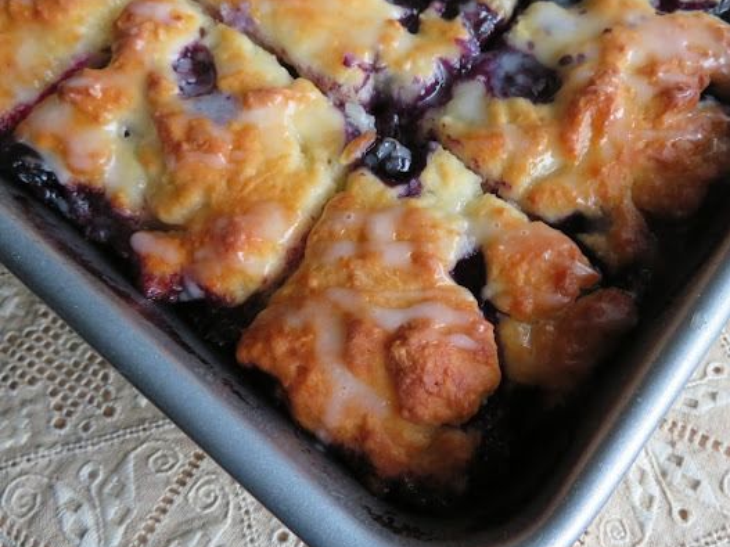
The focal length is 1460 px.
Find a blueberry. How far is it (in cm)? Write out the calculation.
Pixel: (517, 76)
Opposite edges: (477, 65), (558, 89)
Span in the image = √((558 - 477)² + (89 - 65)²) = 84 px
Actual span ≈ 1.8 cm
Depth = focal length × actual span / span in the image = 1460 × 1.8 / 84 = 31.3 cm
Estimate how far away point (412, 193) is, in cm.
29.6
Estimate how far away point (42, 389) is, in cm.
32.3
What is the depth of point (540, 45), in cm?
31.1
